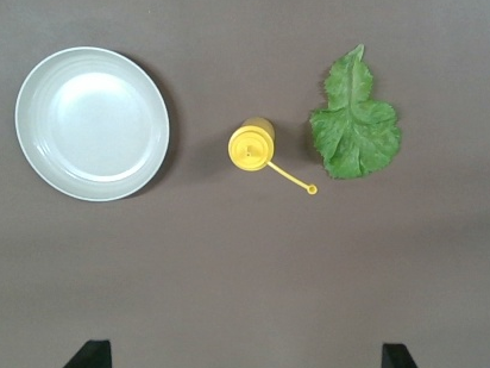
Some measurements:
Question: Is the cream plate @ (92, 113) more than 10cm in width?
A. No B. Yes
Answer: B

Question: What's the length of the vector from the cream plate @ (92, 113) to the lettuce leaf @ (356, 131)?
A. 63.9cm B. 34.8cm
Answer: B

